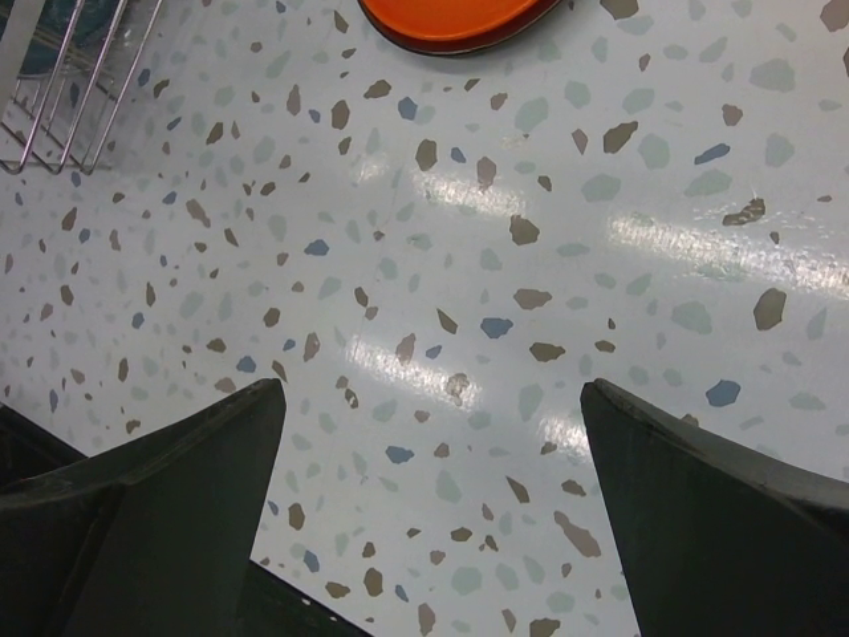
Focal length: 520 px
Operator: How far does the hand need to go straight ahead to be even with the orange plate at <441, 27> in millimeters? Number only.
Robot: 229
